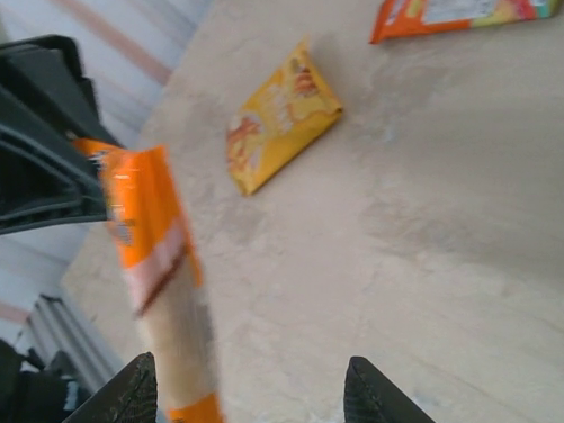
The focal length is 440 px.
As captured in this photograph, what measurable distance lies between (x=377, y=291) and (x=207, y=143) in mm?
350

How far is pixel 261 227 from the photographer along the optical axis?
42.6 cm

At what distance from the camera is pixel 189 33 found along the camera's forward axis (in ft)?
2.88

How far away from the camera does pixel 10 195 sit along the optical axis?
0.17m

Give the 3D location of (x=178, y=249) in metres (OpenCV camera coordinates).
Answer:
(-0.023, 0.008, 0.095)

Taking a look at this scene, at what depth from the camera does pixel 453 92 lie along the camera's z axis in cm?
34.6

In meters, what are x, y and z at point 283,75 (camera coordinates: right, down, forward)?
(0.000, -0.147, 0.488)

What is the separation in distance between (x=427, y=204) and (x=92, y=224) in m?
0.67

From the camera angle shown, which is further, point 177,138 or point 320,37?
point 177,138

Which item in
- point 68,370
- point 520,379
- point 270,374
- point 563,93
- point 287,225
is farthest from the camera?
point 68,370

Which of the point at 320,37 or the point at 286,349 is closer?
the point at 286,349

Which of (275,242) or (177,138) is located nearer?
(275,242)

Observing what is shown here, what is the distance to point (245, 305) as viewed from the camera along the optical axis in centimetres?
39.2

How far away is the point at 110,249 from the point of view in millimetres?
645

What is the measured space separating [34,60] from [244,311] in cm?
27.3

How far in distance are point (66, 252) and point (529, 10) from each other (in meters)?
0.77

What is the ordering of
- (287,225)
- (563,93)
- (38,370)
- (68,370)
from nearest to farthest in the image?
(563,93)
(287,225)
(38,370)
(68,370)

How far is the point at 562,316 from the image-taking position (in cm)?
23.2

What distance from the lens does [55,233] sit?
778 millimetres

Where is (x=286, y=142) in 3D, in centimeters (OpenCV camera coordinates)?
(0.4, -6.6, 43.1)

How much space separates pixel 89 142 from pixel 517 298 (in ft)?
0.76

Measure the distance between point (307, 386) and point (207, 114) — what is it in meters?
0.42

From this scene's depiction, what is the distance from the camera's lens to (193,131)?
631 mm
